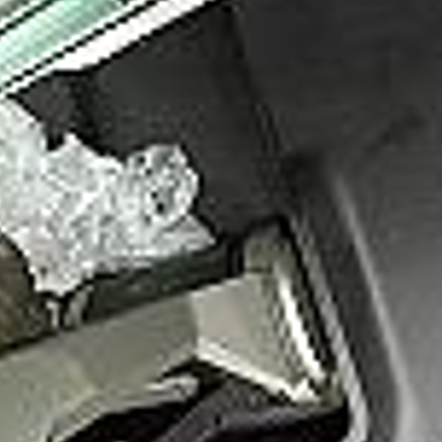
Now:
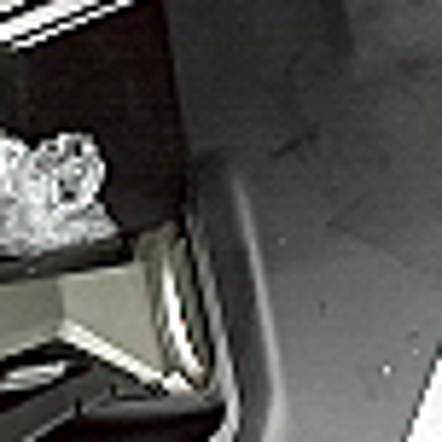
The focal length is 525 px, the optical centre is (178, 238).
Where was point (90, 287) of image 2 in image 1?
[216, 302]
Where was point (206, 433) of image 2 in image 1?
[334, 439]
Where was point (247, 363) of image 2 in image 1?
[370, 366]
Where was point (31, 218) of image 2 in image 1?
[130, 234]
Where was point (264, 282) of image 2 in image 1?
[377, 279]
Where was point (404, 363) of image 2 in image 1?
out of view
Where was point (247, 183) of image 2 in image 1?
[346, 177]
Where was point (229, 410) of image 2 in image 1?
[357, 415]
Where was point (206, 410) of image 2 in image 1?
[323, 414]
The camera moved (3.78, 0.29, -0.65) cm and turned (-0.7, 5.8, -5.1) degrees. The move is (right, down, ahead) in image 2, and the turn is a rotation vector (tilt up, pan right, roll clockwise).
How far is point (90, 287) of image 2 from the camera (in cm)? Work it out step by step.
Same point in image 1: (216, 302)
Lens distortion: small
Corrected for the turn = (216, 302) rotated by (0.7, -5.8, 5.1) degrees = (157, 296)
Shift in x = 157 − 90 = 67 px
Pixels from centre = 157 − 178 = -21 px
Depth = (focal length × move right − pixels from centre × move ahead) ÷ shift = (525 × 3.78 − (-21) × (-0.65)) ÷ 67 = (1984.5 − 13.65) ÷ 67 = 1970.85 ÷ 67 = 29.4 cm
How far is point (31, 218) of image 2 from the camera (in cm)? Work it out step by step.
Same point in image 1: (130, 234)
Lens distortion: small
Corrected for the turn = (130, 234) rotated by (0.7, -5.8, 5.1) degrees = (77, 221)
Shift in x = 77 − 31 = 46 px
Pixels from centre = 77 − 178 = -101 px
Depth = (focal length × move right − pixels from centre × move ahead) ÷ shift = (525 × 3.78 − (-101) × (-0.65)) ÷ 46 = (1984.5 − 65.65) ÷ 46 = 1918.85 ÷ 46 = 41.7 cm
